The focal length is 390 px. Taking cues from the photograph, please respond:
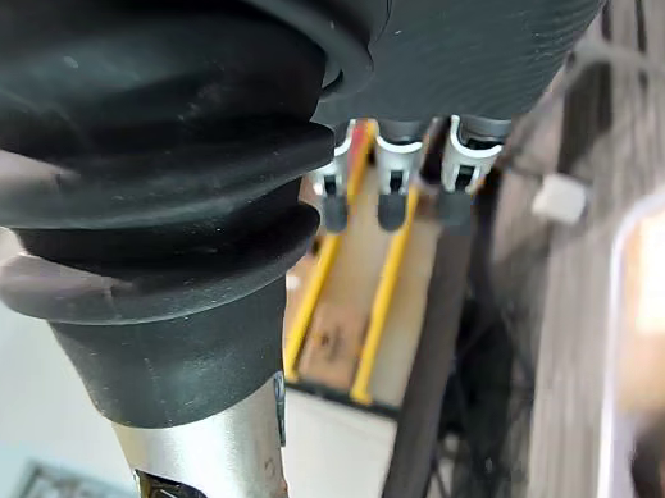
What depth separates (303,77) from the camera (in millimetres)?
58

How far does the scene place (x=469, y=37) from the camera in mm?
63

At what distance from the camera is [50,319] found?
0.199 ft

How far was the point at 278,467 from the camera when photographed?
0.106 m

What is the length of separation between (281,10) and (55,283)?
50 millimetres

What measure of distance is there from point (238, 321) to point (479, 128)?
9.6cm

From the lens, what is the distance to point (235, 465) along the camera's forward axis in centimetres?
9.1

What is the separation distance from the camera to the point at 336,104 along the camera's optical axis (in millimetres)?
80

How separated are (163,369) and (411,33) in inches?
2.82

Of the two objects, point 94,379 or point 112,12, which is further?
point 94,379

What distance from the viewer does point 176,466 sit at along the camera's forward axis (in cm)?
8.4

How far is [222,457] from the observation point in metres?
0.088

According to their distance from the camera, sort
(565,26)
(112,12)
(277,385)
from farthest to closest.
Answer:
(277,385) > (565,26) > (112,12)

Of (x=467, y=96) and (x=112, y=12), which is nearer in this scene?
(x=112, y=12)

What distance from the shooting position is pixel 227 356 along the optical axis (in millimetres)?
75

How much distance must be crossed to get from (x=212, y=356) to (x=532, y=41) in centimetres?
7.9

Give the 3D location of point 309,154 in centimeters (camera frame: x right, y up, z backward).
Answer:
(-0.4, 1.5, -6.2)

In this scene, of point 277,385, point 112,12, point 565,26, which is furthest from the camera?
point 277,385

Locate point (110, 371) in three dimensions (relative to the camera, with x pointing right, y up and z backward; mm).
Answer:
(-41, -23, -71)

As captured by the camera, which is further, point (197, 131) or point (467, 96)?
point (467, 96)

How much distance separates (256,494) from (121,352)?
0.188ft

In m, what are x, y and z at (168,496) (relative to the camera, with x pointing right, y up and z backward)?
(-0.038, -0.057, -0.087)
